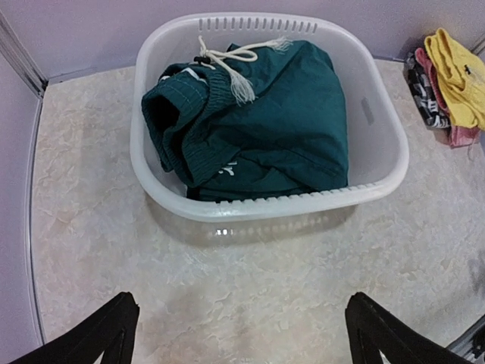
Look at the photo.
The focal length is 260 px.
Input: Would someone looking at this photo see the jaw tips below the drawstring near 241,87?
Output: Yes.
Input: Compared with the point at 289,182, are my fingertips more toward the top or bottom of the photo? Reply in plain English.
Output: The fingertips are nearer the bottom of the photo than the point at 289,182.
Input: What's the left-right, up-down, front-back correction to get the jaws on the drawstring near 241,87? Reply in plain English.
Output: That's 0.0 centimeters left, 6.2 centimeters up and 23.1 centimeters forward.
